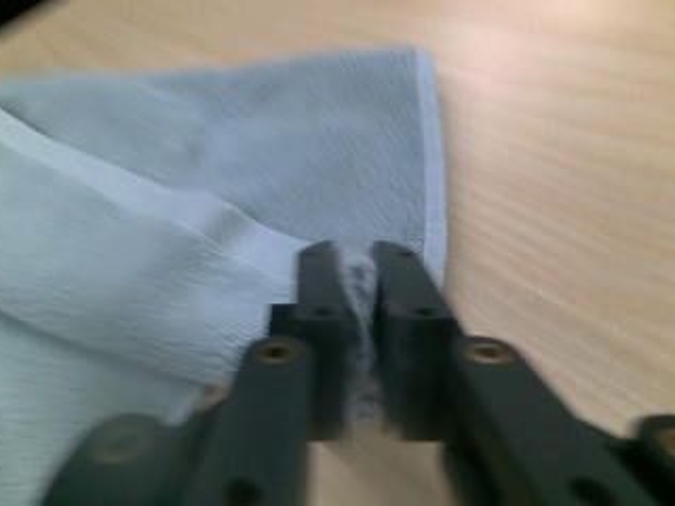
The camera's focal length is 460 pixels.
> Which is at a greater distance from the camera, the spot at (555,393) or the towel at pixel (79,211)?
The towel at pixel (79,211) is further.
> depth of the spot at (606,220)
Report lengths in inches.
That's 5.8 in.
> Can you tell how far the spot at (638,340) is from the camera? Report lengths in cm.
That's 12.5 cm.
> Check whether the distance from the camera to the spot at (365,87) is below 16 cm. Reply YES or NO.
NO
